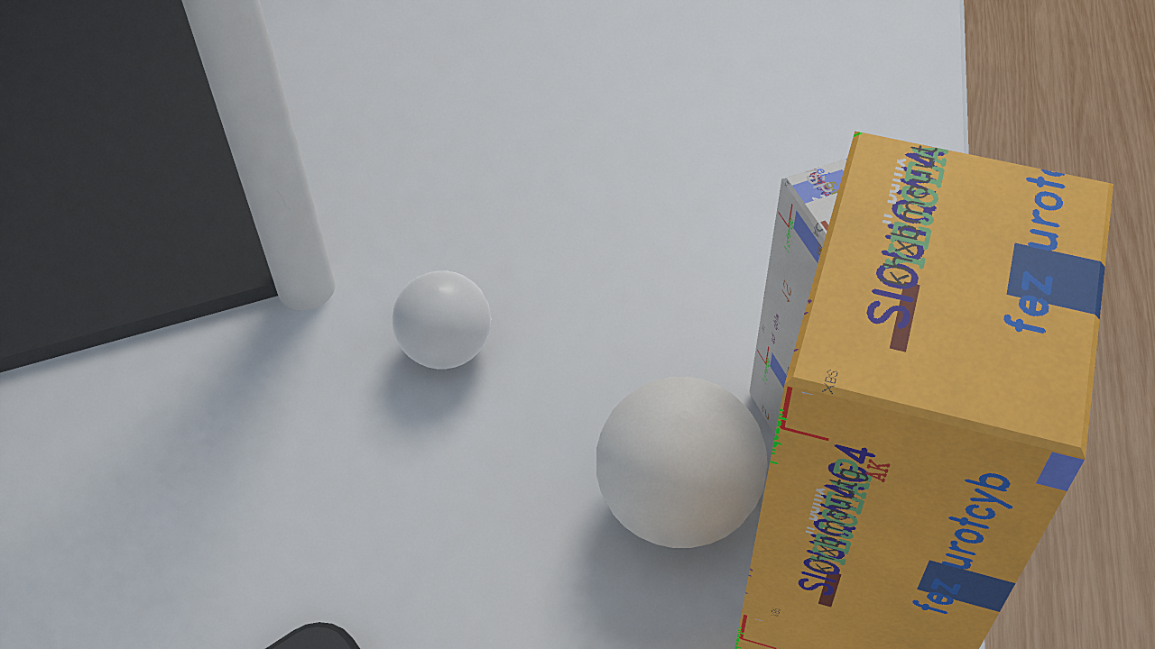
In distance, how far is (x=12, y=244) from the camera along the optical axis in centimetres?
39.3

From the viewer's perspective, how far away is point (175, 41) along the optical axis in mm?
449

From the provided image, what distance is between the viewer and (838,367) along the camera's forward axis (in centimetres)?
15.8

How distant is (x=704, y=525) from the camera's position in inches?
12.11

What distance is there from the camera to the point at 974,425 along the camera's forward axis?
152 millimetres

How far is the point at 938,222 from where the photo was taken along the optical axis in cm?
17.2

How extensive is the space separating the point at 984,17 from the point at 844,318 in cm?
145.3

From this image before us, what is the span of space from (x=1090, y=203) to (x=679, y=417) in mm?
145

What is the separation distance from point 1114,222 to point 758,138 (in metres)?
1.01

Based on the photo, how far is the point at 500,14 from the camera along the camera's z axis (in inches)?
18.25

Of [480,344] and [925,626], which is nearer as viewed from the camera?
[925,626]

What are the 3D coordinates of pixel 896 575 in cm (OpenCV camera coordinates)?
(4.6, 3.6, 18.4)

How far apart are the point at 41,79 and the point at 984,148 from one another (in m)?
1.12

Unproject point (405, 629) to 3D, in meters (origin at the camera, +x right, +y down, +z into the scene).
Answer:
(-0.043, 0.076, 0.320)

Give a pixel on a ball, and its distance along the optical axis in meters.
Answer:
[441,319], 0.348 meters

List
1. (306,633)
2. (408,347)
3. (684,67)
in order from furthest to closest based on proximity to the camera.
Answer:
(684,67), (408,347), (306,633)

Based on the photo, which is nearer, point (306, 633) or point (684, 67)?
point (306, 633)

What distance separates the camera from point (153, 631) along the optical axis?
1.055 ft
